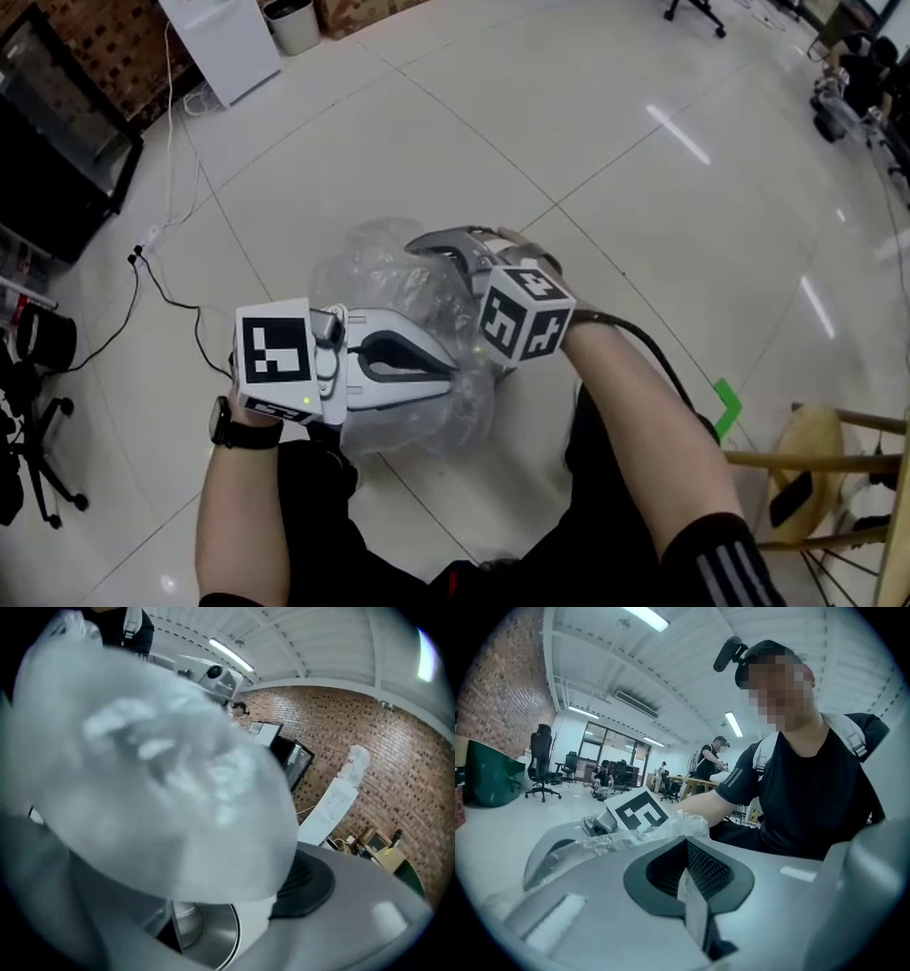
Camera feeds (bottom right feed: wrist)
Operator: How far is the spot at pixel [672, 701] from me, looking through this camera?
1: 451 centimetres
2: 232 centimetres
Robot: 2
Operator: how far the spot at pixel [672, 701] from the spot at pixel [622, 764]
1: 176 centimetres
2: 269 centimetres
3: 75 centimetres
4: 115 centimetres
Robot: 2
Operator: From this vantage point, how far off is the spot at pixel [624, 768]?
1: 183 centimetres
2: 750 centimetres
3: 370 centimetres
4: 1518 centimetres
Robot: 3
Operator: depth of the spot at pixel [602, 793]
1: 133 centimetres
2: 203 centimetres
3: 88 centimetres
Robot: 2
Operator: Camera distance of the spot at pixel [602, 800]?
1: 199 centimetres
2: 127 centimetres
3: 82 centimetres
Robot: 1
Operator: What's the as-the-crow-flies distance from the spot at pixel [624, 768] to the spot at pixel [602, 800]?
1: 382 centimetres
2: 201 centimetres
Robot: 2
